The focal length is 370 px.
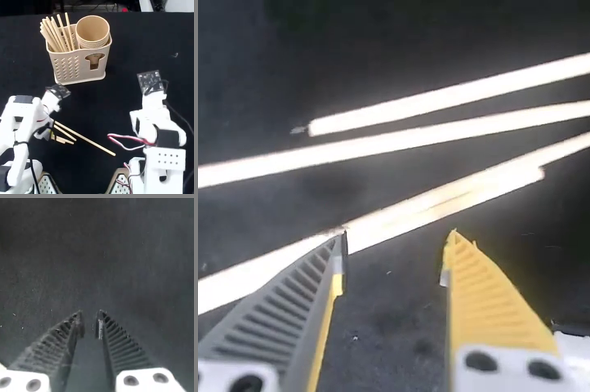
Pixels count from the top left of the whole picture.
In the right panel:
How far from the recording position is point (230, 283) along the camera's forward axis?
0.501ft

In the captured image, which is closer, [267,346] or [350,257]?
[267,346]

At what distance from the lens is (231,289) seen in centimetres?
15.4

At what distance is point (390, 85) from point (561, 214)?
0.273 feet

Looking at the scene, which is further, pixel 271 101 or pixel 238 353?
pixel 271 101

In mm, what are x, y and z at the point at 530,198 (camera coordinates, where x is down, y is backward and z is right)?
(1, -143, 52)

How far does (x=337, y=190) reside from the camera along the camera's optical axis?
13.8 centimetres

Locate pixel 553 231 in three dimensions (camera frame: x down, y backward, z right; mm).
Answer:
(14, -150, 63)

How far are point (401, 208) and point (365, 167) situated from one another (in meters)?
0.02

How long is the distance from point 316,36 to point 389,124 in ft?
0.12

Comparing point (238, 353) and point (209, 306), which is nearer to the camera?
point (238, 353)

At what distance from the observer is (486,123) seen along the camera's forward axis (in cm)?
12.9

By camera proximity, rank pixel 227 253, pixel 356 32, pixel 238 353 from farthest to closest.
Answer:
pixel 227 253 → pixel 356 32 → pixel 238 353

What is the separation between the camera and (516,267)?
6.20 inches

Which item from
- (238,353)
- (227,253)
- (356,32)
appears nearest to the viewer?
(238,353)

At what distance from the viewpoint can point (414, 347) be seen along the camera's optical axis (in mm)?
174

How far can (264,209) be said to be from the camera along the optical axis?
0.14 meters

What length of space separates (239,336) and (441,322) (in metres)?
0.11

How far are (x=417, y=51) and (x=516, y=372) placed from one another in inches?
3.65

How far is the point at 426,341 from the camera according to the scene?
173 mm

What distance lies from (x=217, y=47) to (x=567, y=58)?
11.1 centimetres

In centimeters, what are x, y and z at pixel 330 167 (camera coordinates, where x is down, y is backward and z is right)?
(-1.0, -13.4, -2.3)

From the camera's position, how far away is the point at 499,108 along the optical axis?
0.417ft
